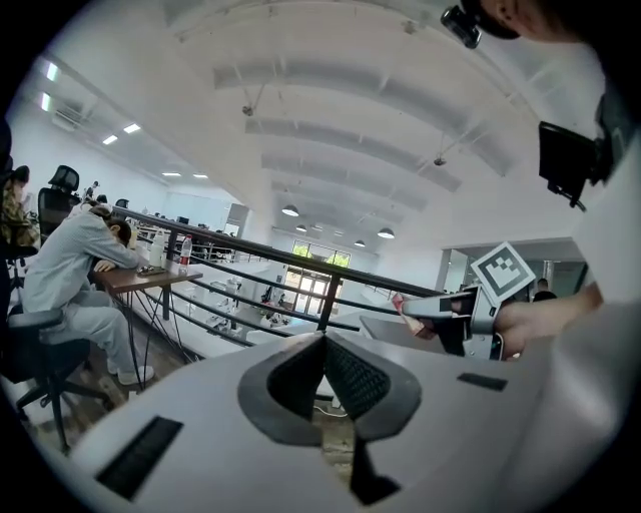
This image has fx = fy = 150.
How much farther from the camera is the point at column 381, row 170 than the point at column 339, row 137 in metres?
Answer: 0.70
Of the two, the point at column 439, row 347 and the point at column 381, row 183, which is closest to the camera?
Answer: point at column 439, row 347
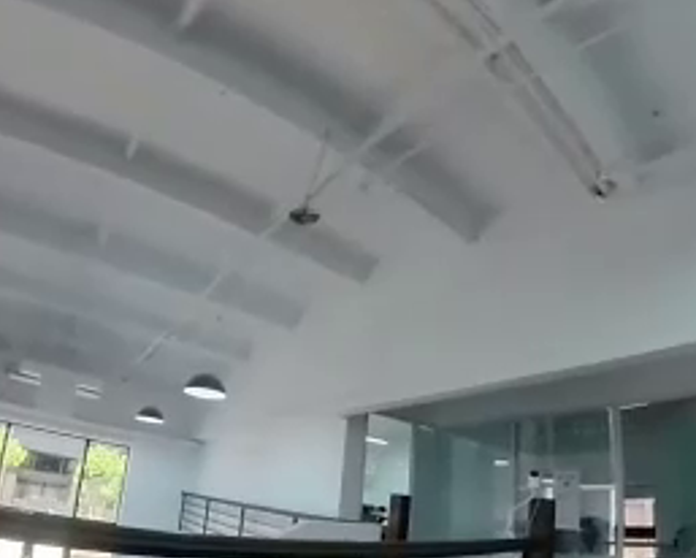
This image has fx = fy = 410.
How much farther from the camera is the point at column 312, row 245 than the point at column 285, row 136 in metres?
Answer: 1.11
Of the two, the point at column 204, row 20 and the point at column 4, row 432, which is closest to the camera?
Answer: point at column 204, row 20
